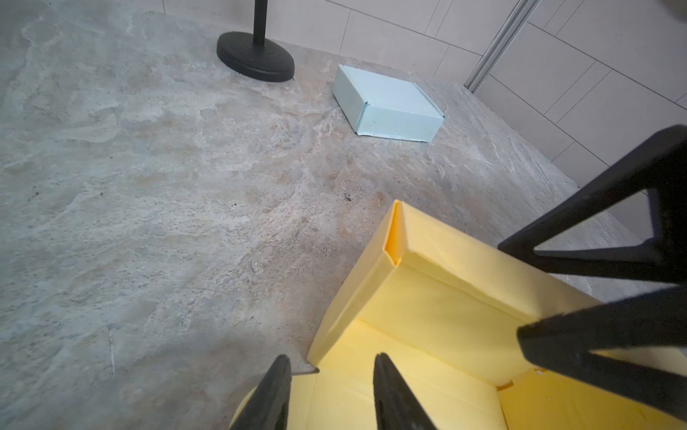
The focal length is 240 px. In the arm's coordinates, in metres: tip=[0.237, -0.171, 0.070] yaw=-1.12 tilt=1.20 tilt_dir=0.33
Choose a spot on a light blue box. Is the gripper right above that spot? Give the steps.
Light blue box: pixel (387, 108)
Where the gripper would land: (296, 397)
Gap right in the image ≈ 0.091 m
Gap up in the image ≈ 0.312 m
Image right, in the arm's axes = (cos(yaw), sin(yaw)) = (cos(-1.12), sin(-1.12)) = (0.436, -0.900)
Image up, in the arm's axes = (-sin(yaw), cos(yaw)) = (0.900, 0.436)
Move = gap right * image right + gap up * image up = 0.091 * (0.436, -0.900) + 0.312 * (0.900, 0.436) = (0.320, 0.054) m
Target = tip + move = (0.237, -0.171) + (0.320, 0.054) = (0.557, -0.117) m
Length of the move = sqrt(0.320^2 + 0.054^2) = 0.325 m
Lined up (within 0.02 m)? 0.325 >= 0.02, so no
